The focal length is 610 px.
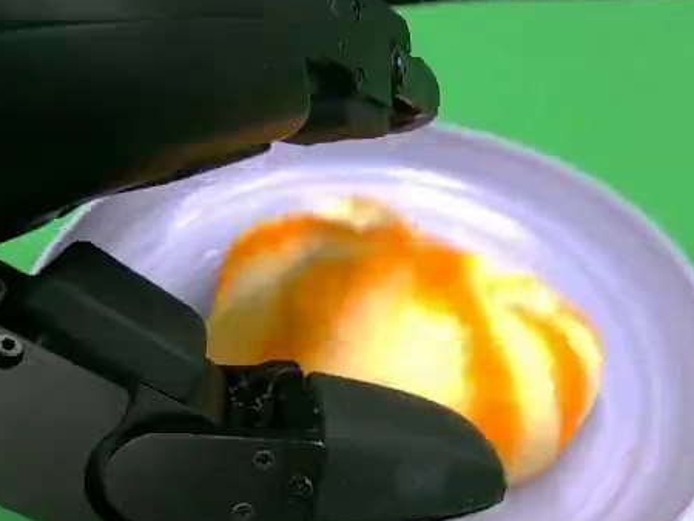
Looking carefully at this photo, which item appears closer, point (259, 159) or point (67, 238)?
point (67, 238)

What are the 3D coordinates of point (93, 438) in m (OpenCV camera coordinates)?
(-0.035, 0.024, 0.080)

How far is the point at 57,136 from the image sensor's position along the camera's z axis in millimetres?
61

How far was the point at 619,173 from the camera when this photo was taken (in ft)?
0.90

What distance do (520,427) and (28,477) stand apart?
104mm

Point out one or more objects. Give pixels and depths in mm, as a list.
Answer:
- plate (653, 444): 155 mm

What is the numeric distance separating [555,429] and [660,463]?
2.9 cm

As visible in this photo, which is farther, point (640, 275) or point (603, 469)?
point (640, 275)

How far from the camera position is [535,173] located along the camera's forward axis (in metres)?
0.23

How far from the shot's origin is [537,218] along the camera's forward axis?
0.23 m

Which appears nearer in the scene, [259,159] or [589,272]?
[589,272]

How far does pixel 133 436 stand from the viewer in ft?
0.27

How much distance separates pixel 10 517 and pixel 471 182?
19.0 cm

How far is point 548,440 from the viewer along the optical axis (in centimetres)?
14.4

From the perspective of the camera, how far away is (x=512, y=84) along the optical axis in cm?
34.6

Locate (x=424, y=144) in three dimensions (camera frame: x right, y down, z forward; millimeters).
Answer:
(31, -47, 250)

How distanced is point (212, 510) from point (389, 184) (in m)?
0.18

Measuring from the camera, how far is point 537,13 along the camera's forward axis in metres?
0.44
